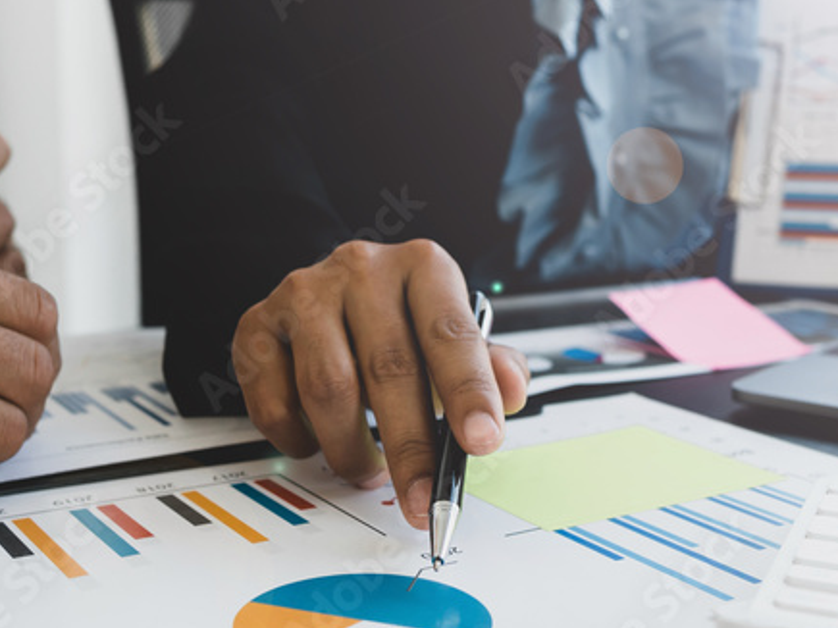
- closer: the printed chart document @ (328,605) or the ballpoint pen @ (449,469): printed chart document
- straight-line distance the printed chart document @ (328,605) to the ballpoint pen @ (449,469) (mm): 64
